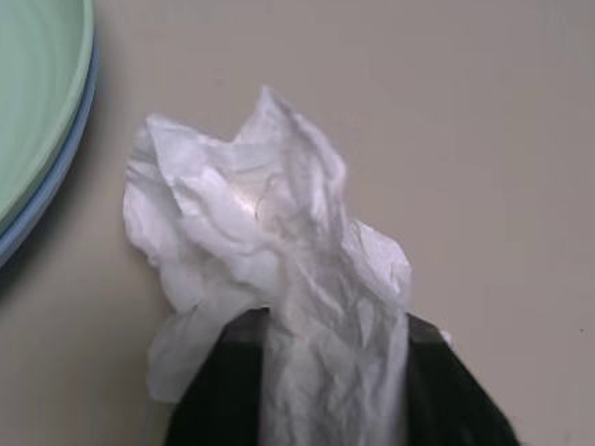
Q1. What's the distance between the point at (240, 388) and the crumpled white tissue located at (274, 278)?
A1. approx 0.027 m

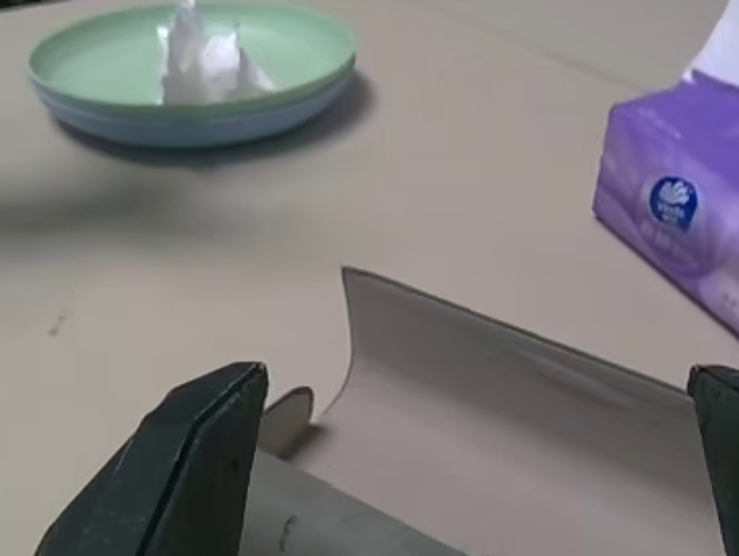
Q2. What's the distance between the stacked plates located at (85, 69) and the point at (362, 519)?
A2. approx 0.391 m

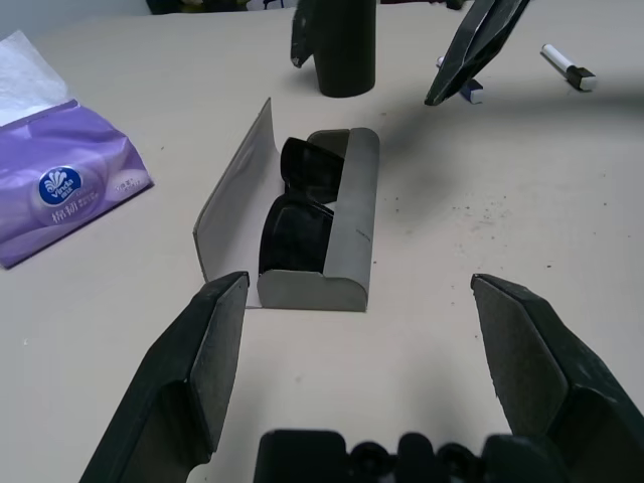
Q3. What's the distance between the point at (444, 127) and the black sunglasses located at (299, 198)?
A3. approx 0.162 m

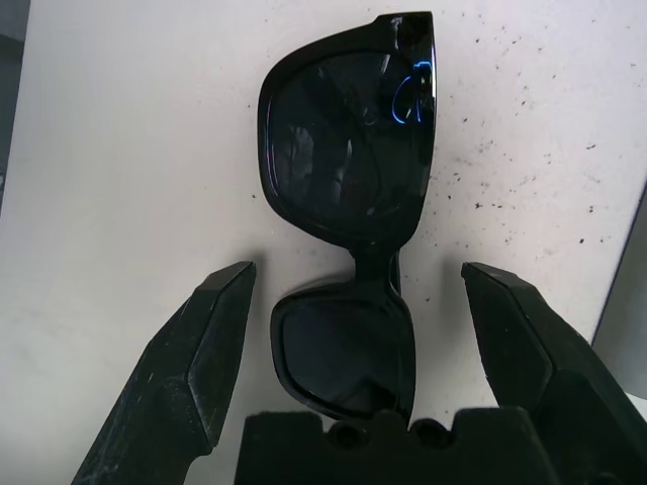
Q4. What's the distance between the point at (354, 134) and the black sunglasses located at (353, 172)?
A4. approx 0.010 m

